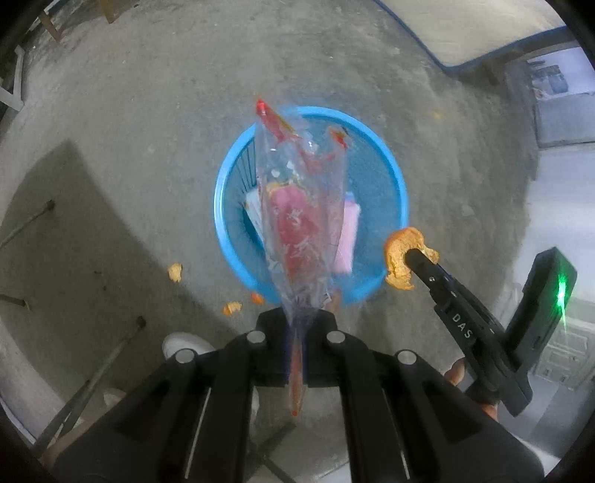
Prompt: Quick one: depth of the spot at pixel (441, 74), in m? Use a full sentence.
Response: The distance between the lens and the spot at pixel (441, 74) is 0.593m.

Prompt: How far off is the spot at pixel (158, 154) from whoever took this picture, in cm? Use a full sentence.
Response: The distance from the camera to the spot at pixel (158, 154) is 39.2cm.

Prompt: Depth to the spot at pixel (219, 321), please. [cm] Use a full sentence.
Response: The range from the camera to the spot at pixel (219, 321) is 45.3cm.

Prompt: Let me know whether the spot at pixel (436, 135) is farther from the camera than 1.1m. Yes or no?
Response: no

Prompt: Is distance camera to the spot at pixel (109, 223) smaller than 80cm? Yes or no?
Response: yes

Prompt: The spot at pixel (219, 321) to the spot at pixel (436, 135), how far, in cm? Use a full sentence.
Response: Going straight from the spot at pixel (219, 321) to the spot at pixel (436, 135) covers 80.8cm.

